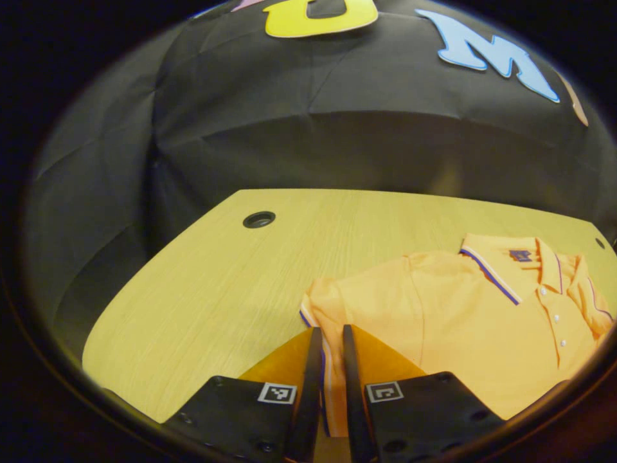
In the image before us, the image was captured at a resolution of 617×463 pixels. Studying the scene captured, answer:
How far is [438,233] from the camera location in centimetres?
23.6

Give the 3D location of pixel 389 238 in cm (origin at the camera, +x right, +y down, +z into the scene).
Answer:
(10.0, 0.9, 24.1)

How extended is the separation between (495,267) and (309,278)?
0.213m

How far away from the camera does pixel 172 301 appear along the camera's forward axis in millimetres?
179

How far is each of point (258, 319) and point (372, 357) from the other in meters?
0.107

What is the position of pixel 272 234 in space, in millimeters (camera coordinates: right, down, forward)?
(-50, 4, 280)

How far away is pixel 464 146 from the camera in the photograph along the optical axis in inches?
11.48

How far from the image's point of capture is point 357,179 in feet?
1.366

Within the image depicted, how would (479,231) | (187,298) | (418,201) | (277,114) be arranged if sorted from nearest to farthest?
1. (187,298)
2. (479,231)
3. (418,201)
4. (277,114)

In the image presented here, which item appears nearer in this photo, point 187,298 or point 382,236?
point 187,298

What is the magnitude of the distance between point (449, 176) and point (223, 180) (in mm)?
566

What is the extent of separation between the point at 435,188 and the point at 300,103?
35.6cm

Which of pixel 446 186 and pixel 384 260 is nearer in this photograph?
pixel 384 260

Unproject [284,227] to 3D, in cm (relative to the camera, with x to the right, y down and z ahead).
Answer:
(-3.5, -0.7, 29.3)

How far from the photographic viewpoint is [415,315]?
0.141m

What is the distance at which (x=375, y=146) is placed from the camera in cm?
36.6

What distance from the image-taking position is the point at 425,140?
321 millimetres

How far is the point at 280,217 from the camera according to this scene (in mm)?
322

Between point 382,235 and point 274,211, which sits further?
point 274,211

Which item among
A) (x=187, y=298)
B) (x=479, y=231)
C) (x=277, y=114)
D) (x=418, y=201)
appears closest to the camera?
(x=187, y=298)

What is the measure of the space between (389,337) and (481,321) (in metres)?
0.089

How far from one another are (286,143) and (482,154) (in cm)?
43.3

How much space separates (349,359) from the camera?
0.275 feet
